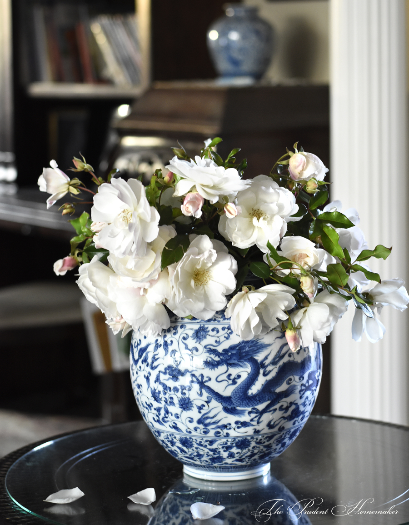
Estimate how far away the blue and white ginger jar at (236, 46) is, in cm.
265.4
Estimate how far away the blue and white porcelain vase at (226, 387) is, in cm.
135.0
